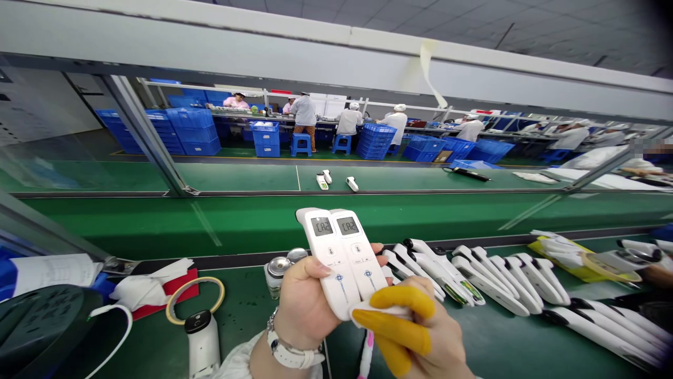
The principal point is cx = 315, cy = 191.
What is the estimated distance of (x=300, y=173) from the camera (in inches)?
34.05

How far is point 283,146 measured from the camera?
3488mm

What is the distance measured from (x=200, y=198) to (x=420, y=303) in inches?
30.12

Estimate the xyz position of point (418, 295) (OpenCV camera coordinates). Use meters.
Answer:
(0.086, 0.115, 0.137)

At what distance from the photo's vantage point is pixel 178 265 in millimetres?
365

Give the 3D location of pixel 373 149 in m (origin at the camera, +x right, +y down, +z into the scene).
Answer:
(1.111, -1.059, 3.183)

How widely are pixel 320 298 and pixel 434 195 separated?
2.573ft

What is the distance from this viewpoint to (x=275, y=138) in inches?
111.34

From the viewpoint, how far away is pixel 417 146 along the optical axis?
3.445 m

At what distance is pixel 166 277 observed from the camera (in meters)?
0.339

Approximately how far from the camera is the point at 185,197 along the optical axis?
0.624 meters

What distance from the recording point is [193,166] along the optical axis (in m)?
0.936

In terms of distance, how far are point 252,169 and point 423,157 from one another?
3.837m

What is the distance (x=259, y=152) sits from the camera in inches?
110.30

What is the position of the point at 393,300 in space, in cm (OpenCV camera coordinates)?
(6.7, 12.4, 14.0)
